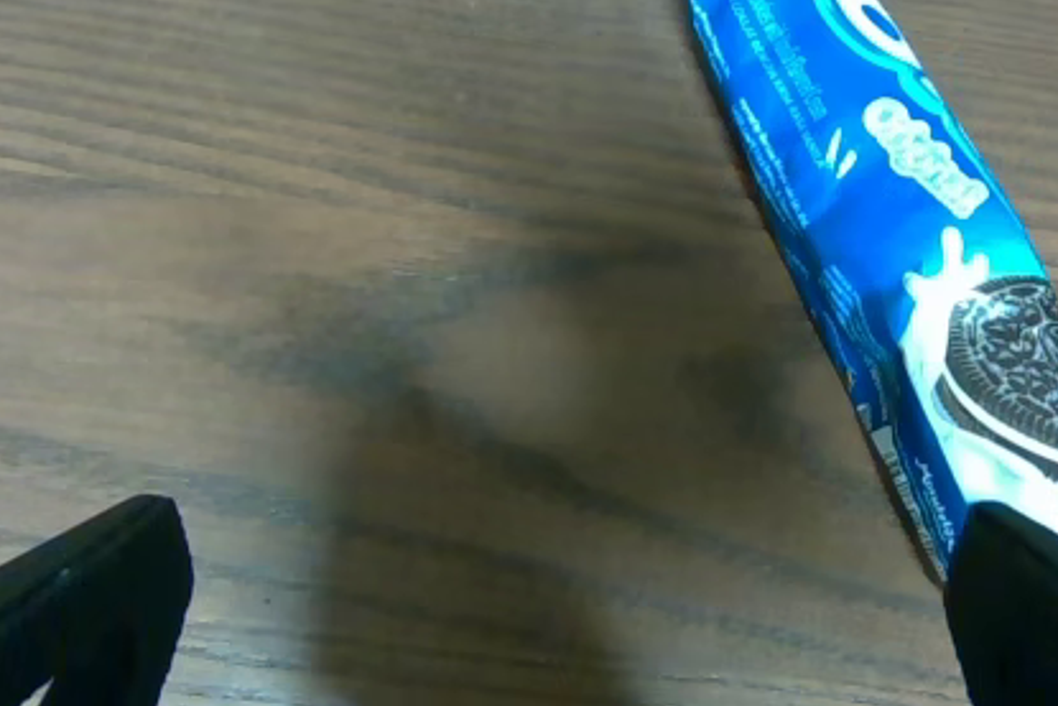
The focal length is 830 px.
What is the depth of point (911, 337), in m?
0.166
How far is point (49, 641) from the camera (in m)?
0.073
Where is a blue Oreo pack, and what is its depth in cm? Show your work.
Pixel: (921, 279)
Edge pixels: (805, 303), (1009, 204)
Size in the image = sqrt((1009 - 805)^2 + (303 - 204)^2) = 227 px
Real size: about 4.9 cm
Distance = focal length * real size / size in the image = 830 * 4.9 / 227 = 17.9 cm
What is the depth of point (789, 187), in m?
0.189
